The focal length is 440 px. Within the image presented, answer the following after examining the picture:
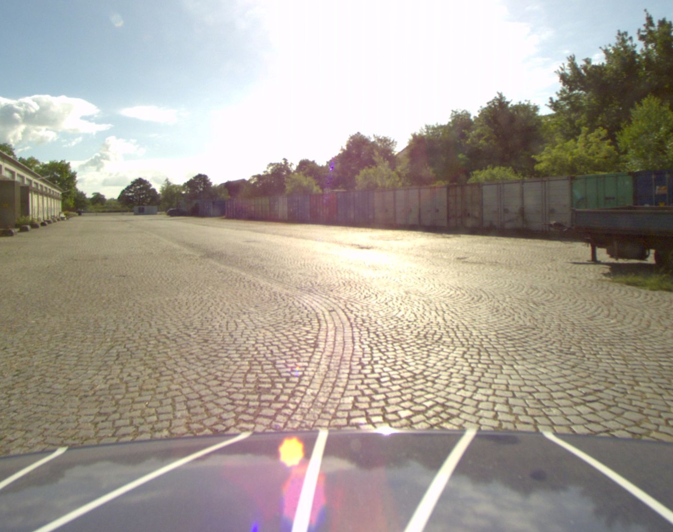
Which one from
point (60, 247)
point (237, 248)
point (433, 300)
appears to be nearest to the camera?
point (433, 300)

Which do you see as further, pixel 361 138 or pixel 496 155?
pixel 361 138

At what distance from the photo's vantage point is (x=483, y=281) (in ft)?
31.4

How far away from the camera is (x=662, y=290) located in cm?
817

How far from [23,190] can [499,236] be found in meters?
39.2

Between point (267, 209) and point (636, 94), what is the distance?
35522 mm

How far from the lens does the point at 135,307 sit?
7.36 metres

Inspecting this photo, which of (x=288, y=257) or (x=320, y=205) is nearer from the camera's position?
(x=288, y=257)

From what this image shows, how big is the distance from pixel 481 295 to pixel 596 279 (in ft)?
11.6

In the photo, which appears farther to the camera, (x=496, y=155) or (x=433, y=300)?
(x=496, y=155)

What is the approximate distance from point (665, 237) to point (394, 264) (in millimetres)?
6168

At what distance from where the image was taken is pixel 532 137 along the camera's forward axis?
41468 mm

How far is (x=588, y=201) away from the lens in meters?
18.1

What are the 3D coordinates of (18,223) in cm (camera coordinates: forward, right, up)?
(3290, -2461, 333)

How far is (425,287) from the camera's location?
896 centimetres

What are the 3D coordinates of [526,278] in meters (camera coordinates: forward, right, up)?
(10.09, 4.26, -0.23)

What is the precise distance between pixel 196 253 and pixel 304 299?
9.98 metres

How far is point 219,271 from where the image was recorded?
1218cm

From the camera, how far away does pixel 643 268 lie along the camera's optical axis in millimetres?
10832

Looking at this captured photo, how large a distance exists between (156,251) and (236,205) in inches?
1723

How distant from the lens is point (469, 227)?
77.9 ft

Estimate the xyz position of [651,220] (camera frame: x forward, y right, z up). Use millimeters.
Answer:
(9353, 6648, 1008)

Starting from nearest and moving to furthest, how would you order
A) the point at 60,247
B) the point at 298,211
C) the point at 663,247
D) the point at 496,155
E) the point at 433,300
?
the point at 433,300 → the point at 663,247 → the point at 60,247 → the point at 298,211 → the point at 496,155
